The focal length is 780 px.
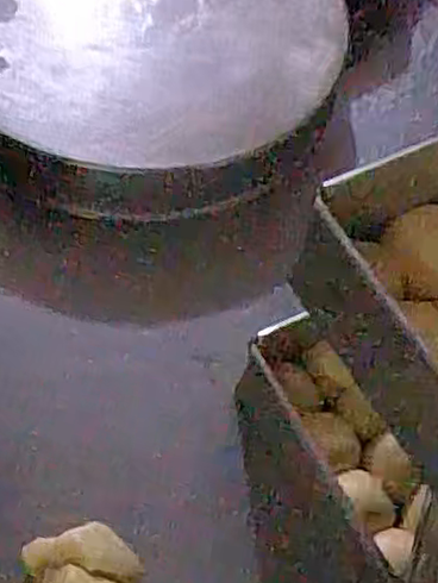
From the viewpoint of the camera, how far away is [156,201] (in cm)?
50.0

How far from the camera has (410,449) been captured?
1.420 ft

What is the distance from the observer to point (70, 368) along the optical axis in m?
0.46

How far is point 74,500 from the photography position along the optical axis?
41.7 centimetres

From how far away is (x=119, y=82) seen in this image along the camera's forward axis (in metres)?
0.53

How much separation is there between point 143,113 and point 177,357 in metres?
0.16

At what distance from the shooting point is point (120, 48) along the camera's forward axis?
0.54m

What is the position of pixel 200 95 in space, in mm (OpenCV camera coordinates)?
(-14, -129, 531)

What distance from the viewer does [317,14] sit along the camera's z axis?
582 millimetres

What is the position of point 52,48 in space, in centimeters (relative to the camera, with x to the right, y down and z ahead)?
(-11.5, -16.6, 53.6)

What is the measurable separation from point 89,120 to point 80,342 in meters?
0.15

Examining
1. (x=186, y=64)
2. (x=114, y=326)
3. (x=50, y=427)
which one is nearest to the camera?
(x=50, y=427)

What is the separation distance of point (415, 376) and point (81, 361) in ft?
0.62

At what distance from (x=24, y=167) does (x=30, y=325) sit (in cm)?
10.6

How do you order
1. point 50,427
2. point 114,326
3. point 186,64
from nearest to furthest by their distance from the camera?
point 50,427 → point 114,326 → point 186,64

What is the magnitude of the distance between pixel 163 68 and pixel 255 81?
0.06 m

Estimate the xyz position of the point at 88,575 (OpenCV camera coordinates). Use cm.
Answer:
(-6.5, 14.1, 37.5)

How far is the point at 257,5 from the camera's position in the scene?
22.58 inches

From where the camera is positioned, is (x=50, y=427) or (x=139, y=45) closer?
(x=50, y=427)

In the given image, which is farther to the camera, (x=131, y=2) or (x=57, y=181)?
(x=131, y=2)

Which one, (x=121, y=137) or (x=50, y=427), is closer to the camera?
(x=50, y=427)

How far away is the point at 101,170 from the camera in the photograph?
0.49 m

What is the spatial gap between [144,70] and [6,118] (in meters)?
0.10
